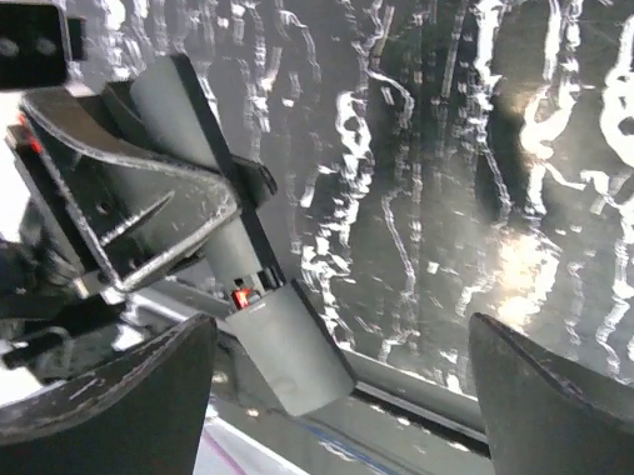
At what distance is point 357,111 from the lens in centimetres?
33.2

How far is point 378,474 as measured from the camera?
41.0 centimetres

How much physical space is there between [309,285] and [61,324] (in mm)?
183

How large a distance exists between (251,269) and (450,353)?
0.599 feet

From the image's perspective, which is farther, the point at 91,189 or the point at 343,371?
the point at 91,189

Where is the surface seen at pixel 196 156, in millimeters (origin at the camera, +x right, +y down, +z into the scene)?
(-49, -33, 205)

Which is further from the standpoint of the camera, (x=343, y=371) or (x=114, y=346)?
(x=114, y=346)

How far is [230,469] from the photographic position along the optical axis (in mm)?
612

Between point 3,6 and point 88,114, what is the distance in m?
0.064

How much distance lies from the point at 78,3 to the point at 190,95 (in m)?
0.457

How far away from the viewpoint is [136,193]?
0.741 feet

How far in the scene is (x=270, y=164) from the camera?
0.407 meters

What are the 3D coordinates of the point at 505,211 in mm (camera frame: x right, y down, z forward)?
(109, -15, 275)

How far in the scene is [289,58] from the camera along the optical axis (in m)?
0.362

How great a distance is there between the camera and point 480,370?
130mm

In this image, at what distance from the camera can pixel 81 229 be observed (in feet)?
0.767

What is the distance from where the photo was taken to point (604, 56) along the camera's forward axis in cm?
22.3

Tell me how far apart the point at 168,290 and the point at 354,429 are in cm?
29.9

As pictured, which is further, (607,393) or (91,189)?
(91,189)

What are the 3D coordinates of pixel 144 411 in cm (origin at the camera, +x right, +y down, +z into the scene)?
(-3.3, 3.4, 9.6)

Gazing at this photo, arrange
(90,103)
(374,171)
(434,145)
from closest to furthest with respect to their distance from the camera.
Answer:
(90,103), (434,145), (374,171)

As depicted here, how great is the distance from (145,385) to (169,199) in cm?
12.8

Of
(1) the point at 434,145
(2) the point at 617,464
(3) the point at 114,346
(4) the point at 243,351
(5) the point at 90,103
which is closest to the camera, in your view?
(2) the point at 617,464
